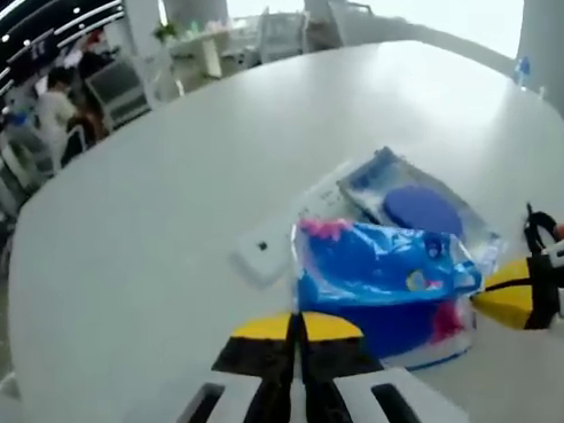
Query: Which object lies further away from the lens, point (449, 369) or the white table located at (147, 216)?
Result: The white table located at (147, 216).
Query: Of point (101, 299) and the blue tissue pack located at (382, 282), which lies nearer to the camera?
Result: The blue tissue pack located at (382, 282).
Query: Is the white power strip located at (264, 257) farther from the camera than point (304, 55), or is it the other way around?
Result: Point (304, 55).
